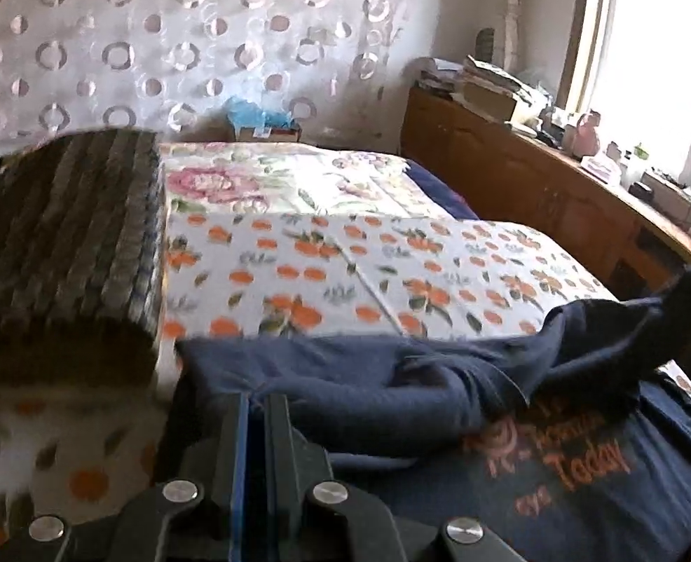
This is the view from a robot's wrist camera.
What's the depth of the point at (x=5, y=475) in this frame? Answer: The point at (x=5, y=475) lies at roughly 5.7 inches from the camera.
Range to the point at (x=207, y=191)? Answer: The z-distance from the camera to the point at (x=207, y=191) is 41.4 inches.
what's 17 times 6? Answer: 102
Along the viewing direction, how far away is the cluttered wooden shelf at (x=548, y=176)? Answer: The camera is separated from the cluttered wooden shelf at (x=548, y=176) by 62.5 inches.
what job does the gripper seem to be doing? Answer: probably folding clothes
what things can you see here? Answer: bed, dark shirt, patterned sheets, wooden cabinet, curtain, gripper
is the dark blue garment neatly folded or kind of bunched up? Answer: it's partly folded over and bunched up, not neat.
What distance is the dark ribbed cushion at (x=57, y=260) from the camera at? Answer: The depth of the dark ribbed cushion at (x=57, y=260) is 7.6 inches.
